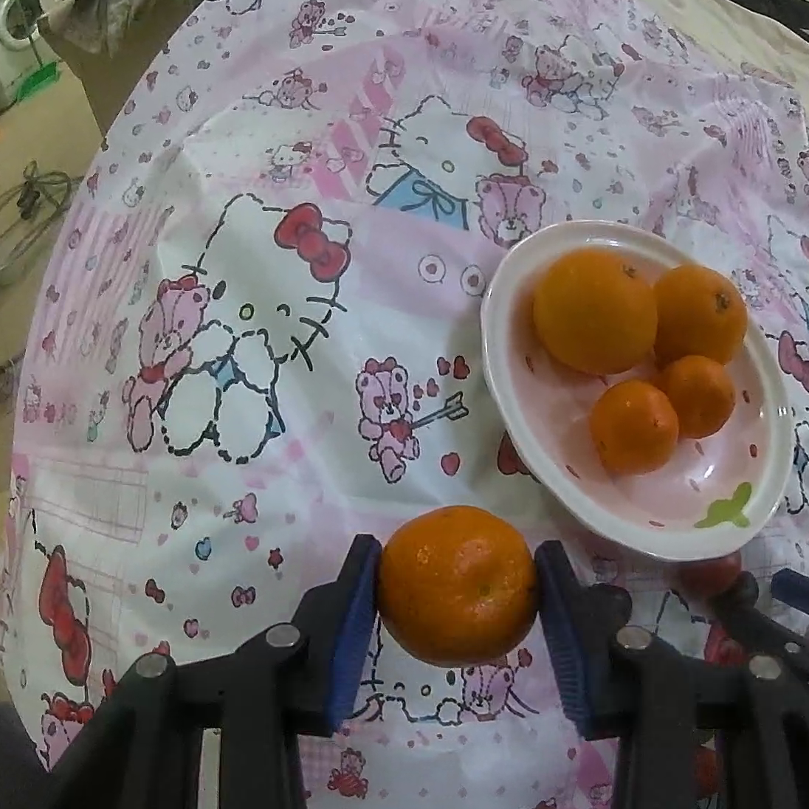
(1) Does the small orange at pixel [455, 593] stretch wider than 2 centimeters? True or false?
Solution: true
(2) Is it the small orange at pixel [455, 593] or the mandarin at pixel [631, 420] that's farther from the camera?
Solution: the mandarin
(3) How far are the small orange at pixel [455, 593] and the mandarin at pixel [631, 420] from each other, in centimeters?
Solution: ~12.6 centimeters
